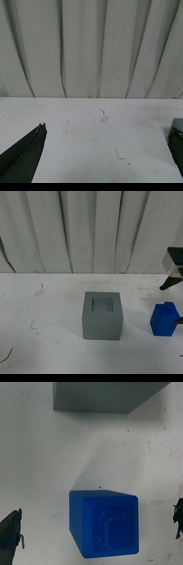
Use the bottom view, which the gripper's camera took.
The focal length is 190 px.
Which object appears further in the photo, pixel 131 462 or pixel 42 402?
pixel 131 462

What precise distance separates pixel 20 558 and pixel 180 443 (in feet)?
0.738

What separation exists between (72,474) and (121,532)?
9.3 cm

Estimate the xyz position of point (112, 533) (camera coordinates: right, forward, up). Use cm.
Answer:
(1.3, 12.8, -4.0)

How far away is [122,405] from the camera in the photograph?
19.4cm

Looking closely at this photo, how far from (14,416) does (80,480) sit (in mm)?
96

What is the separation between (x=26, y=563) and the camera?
0.625 ft

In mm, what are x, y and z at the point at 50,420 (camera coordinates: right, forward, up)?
(-44, 199, 57)

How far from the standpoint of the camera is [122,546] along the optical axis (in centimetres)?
13.2

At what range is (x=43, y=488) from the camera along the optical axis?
196 mm

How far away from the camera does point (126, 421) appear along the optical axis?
0.222m

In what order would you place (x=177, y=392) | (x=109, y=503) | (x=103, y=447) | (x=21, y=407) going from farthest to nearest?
(x=177, y=392) → (x=103, y=447) → (x=21, y=407) → (x=109, y=503)

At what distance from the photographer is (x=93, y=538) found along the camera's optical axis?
0.132 meters

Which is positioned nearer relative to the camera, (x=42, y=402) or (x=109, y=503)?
(x=109, y=503)

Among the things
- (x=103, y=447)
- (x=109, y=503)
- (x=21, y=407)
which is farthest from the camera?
(x=103, y=447)

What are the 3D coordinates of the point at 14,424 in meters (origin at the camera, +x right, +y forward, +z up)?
(-0.080, 0.189, 0.051)

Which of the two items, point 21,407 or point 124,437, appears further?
point 124,437

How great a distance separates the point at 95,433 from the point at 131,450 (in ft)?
0.154

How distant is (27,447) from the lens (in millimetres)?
192

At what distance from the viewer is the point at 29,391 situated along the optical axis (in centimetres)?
19.4

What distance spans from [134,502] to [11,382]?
17.0 cm

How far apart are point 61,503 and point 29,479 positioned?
0.138ft

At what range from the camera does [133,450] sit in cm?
22.4
